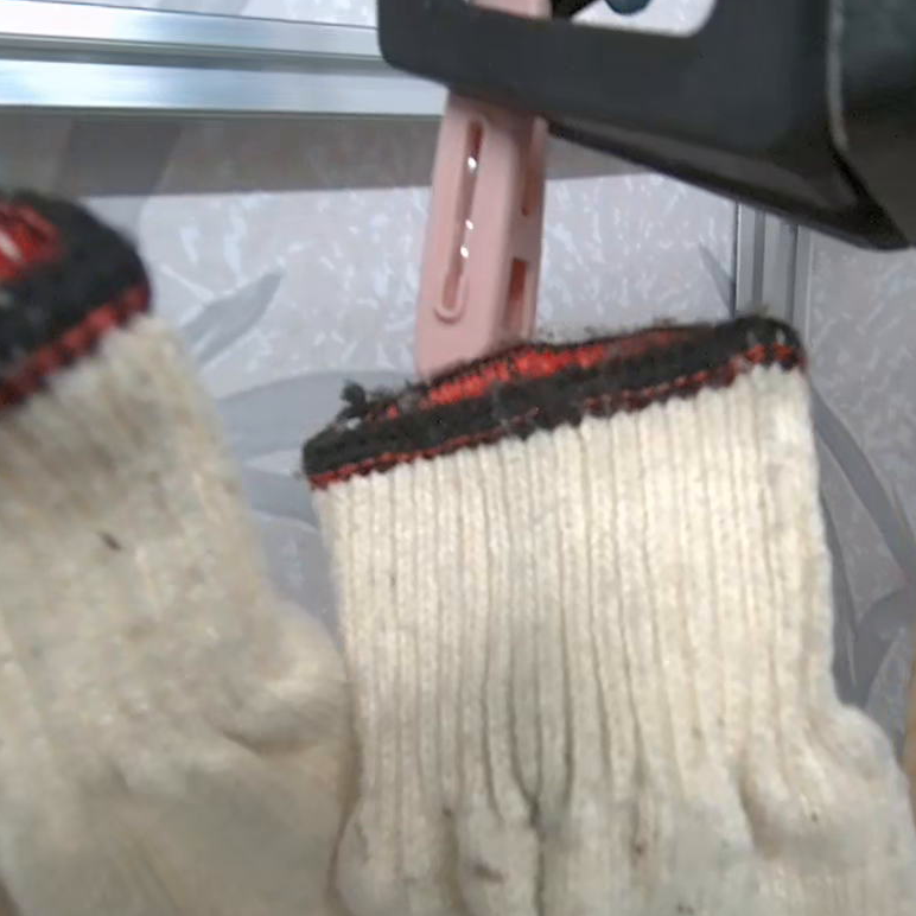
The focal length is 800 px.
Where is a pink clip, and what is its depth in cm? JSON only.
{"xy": [482, 252], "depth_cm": 12.8}
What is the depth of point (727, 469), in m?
0.094
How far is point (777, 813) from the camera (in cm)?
9.4
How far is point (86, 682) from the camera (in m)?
0.076
